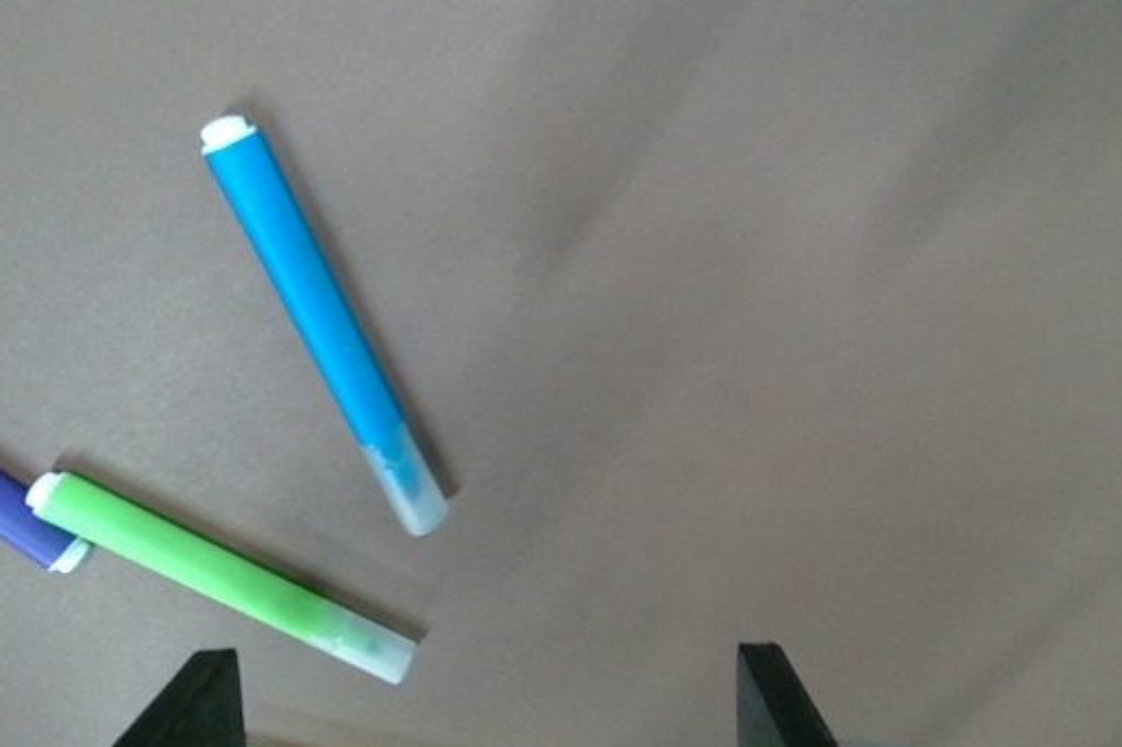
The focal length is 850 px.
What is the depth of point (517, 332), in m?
0.249
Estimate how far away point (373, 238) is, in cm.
23.8
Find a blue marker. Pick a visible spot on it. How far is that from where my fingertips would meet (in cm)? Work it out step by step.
Where the fingertips would meet: at (489, 661), depth ≈ 16.4 cm
Blue marker: at (242, 164), depth ≈ 21.6 cm
Forward = object depth - fingertip depth = 21.6 - 16.4 = 5.2 cm
Right of the fingertips ≈ -6.7 cm
Down from the fingertips ≈ -10.8 cm
Straight-line distance = √(forward² + right² + down²) = √(5.2² + (-6.7)² + (-10.8)²) = 13.7 cm
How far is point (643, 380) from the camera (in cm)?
25.6
